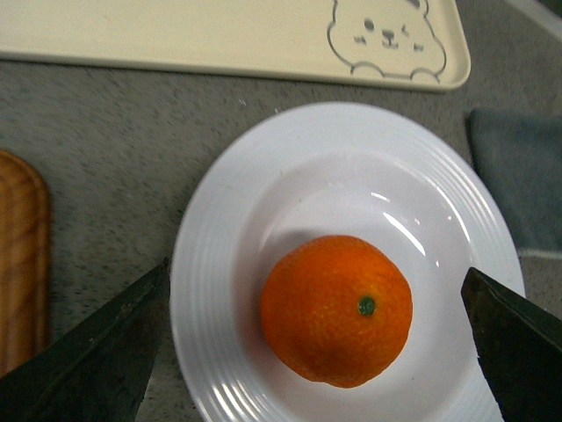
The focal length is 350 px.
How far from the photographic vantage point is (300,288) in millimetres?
155

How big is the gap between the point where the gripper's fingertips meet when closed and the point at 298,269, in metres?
0.060

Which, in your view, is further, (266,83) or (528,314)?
(266,83)

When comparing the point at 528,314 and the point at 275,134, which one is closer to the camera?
the point at 528,314

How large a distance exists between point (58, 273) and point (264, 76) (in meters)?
0.184

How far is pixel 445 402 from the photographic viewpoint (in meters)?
0.202

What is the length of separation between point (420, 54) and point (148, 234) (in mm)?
275

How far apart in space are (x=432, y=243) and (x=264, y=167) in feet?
0.423

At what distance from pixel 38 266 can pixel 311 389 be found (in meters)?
0.154

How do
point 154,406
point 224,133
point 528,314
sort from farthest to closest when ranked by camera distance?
point 224,133 → point 154,406 → point 528,314

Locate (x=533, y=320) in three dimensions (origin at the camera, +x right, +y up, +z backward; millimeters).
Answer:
(57, -23, -78)

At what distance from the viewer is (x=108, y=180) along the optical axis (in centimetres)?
20.3

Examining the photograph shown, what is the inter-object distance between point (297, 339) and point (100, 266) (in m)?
0.115

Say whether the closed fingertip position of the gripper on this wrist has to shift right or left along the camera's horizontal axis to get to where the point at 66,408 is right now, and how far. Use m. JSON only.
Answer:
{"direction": "left", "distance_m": 0.048}

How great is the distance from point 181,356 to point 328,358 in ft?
0.215

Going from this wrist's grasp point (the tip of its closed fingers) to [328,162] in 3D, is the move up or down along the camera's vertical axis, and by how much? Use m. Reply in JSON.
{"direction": "up", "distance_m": 0.052}

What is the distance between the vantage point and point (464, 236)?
0.236 m

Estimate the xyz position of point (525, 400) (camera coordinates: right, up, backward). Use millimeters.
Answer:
(55, -41, -78)

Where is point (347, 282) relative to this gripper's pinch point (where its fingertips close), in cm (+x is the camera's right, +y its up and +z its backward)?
(1.8, -1.0, -4.9)

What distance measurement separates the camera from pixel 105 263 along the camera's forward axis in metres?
0.191

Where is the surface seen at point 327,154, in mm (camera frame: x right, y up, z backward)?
(29, 39, -219)

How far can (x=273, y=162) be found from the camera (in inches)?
7.98

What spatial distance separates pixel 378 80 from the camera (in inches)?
10.95

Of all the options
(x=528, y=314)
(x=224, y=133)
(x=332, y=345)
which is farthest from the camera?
(x=224, y=133)

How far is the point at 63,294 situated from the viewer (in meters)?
0.180

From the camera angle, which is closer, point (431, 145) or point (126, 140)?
point (126, 140)

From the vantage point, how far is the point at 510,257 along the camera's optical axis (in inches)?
9.27
